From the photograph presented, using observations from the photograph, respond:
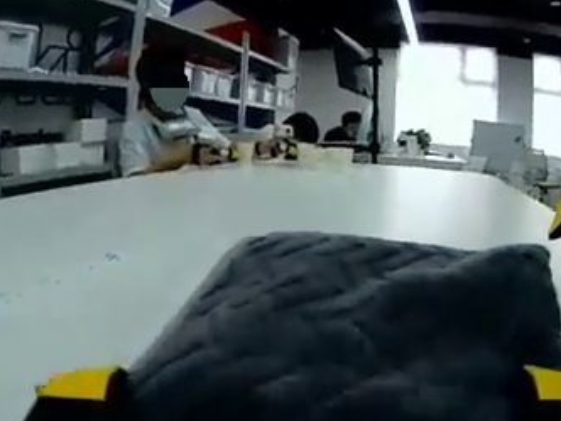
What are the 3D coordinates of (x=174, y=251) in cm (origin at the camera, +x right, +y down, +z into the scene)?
(-11.4, 4.3, 36.9)

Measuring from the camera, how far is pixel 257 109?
450.3 cm

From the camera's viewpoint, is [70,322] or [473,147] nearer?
[70,322]

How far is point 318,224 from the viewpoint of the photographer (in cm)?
49.2

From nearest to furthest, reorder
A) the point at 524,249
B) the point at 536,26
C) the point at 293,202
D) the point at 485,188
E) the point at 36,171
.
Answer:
the point at 524,249, the point at 293,202, the point at 485,188, the point at 36,171, the point at 536,26

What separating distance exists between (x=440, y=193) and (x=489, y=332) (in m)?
0.77

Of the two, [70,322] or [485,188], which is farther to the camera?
[485,188]

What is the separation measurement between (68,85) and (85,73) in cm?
102.6

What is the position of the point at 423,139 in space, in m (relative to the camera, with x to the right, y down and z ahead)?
(1.627, -0.829, 3.808)

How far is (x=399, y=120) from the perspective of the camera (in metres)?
5.57

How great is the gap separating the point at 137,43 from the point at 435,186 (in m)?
2.48

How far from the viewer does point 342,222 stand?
0.50 metres

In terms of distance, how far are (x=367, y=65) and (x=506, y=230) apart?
1855mm

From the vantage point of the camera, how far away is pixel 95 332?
0.654 ft

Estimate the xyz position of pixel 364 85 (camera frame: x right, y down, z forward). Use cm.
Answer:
(49.7, -77.4, 205.3)

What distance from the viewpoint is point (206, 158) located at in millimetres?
1379

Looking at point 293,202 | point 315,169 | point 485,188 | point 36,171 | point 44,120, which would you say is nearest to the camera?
point 293,202

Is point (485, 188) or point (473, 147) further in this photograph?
point (473, 147)

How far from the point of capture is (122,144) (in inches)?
58.78

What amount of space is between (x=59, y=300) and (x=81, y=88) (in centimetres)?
287.1

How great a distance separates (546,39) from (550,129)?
5.051ft

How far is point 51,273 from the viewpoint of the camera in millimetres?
287

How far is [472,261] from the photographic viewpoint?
139 millimetres
